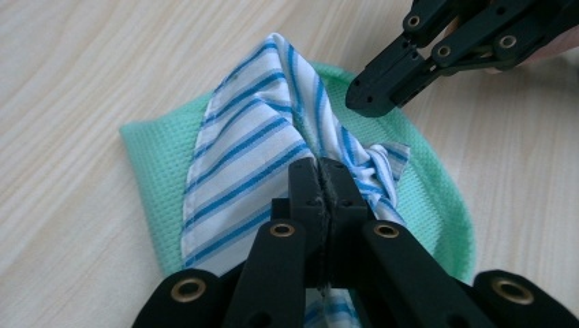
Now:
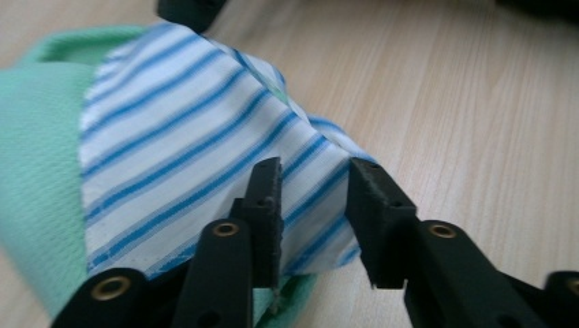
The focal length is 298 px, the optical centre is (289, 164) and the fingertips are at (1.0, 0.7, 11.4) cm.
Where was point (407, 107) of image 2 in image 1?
[453, 176]
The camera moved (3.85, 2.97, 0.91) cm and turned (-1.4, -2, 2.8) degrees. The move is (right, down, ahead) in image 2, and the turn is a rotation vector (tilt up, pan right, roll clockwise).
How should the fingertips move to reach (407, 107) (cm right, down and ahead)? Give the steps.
In image 1: (453, 176)
Lens distortion: small
With the camera's turn undone = (453, 176) rotated by (1.4, 2, -2.8) degrees = (467, 160)
Shift in x = 467 − 407 = 60 px
Pixels from centre = 467 − 289 = 178 px
Depth = (focal length × move right − pixels from centre × move ahead) / shift = (298 × 3.85 − 178 × 0.91) / 60 = (1147.3 − 161.98) / 60 = 985.32 / 60 = 16.4 cm
Right of the camera = (x − centre x) × depth / focal length = (407 − 289) × 16.4 / 298 = 6.5 cm
Down from the camera = (y − centre y) × depth / focal length = (107 − 164) × 16.4 / 298 = -3.1 cm
From the fingertips = (right, down, depth) − fingertips = (6.5, -3.1, 16.4) − (1.0, 0.7, 11.4) = (5.5, -3.8, 5.0) cm
Between the fingers? no
